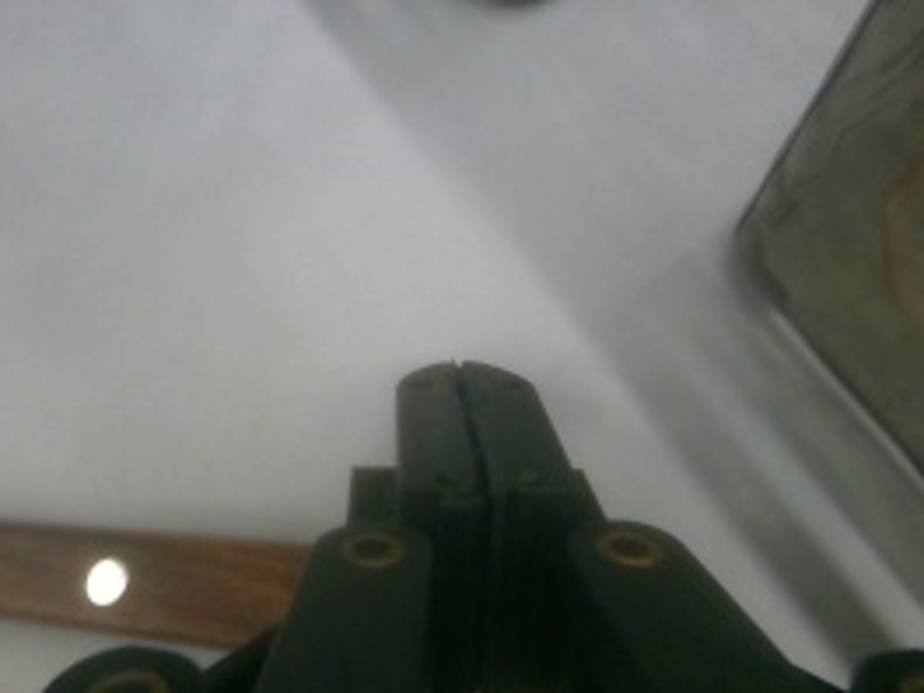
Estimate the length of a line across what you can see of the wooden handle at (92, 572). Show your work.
True size ≈ 1.2 cm
Opposite edges: (88, 625), (95, 534)
Apparent size = √((95 − 88)² + (625 − 534)²) = 91 px
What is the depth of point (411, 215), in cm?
12.4
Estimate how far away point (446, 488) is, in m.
0.075
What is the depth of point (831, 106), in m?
0.079
